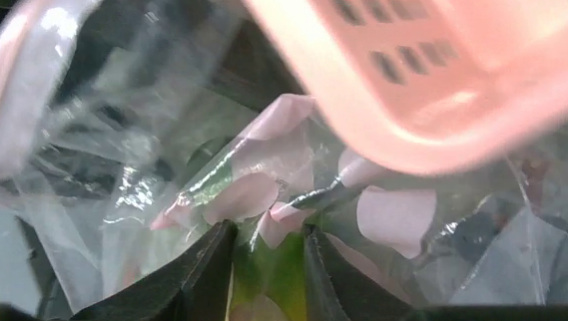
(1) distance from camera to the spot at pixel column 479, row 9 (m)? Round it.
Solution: 0.14
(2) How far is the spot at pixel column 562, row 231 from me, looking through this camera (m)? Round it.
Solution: 0.14
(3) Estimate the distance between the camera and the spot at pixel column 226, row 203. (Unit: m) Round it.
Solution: 0.15
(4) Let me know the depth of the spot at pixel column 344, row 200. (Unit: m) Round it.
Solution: 0.15
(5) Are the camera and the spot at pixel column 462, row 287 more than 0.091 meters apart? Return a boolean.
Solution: true
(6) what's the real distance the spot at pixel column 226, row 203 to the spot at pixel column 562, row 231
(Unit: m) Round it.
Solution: 0.11
